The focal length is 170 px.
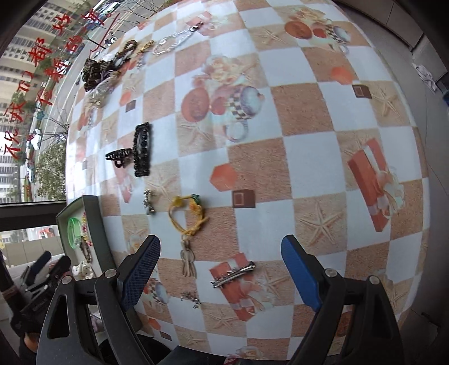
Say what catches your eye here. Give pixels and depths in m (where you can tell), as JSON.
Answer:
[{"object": "silver hair clip", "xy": [232, 275], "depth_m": 0.187}, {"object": "black barrette", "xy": [142, 150], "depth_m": 0.227}, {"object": "checkered tablecloth", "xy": [281, 157], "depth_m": 0.174}, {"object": "small silver charm", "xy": [149, 202], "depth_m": 0.232}, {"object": "yellow cord bracelet", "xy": [188, 216]}]

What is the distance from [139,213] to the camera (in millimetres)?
240

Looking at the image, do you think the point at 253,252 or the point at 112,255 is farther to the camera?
the point at 112,255

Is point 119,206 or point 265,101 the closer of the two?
point 265,101

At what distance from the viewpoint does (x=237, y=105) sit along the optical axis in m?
0.188

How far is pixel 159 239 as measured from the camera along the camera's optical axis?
227 millimetres

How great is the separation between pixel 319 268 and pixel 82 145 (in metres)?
0.469

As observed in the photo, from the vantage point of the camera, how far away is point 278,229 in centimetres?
17.6

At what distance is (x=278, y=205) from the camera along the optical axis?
0.577 feet

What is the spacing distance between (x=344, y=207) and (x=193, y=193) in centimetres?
17.7

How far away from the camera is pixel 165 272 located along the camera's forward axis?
0.227 metres

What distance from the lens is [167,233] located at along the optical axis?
0.223 meters

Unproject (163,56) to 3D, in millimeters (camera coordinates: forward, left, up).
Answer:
(229, 103, 246)

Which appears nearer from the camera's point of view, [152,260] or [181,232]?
[152,260]

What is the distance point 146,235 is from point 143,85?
0.252 m

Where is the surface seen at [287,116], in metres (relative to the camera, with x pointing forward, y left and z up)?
(0.169, -0.076, 0.083)

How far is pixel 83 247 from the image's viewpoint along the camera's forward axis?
0.300 meters

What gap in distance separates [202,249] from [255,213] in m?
0.080
